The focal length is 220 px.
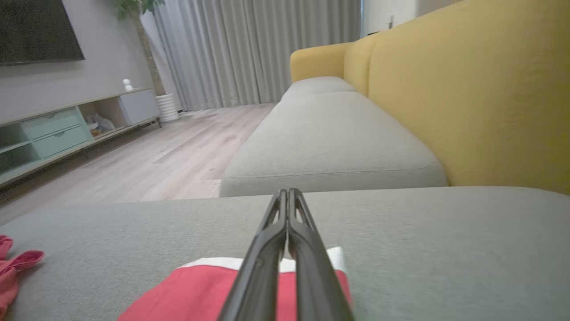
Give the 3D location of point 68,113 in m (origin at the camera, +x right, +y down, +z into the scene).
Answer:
(-1.763, -0.527, 1.724)

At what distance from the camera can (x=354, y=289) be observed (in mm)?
202

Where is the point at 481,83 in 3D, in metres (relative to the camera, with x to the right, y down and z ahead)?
(0.376, -0.181, 0.405)

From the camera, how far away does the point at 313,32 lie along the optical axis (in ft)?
9.738

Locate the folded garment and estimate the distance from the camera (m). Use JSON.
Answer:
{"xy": [200, 294], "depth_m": 0.177}

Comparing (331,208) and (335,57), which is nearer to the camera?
(331,208)

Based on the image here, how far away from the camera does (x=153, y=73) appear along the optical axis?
2.784 metres

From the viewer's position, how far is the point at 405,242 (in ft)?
0.813

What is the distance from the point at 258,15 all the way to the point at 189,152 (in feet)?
7.749

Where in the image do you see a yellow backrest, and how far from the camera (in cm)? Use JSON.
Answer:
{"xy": [468, 88], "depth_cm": 44.2}

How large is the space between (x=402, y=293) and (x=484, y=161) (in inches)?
15.61

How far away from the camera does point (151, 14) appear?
9.904 feet

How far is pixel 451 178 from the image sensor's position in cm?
50.5

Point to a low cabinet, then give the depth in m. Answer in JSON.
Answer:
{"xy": [58, 133], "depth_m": 1.652}

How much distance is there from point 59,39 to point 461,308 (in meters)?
3.031

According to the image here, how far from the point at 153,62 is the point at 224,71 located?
3.161ft

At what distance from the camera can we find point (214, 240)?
11.10 inches

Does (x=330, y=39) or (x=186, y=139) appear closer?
(x=186, y=139)

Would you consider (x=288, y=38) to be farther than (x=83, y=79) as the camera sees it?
Yes

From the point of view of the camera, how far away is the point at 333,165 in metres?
0.511
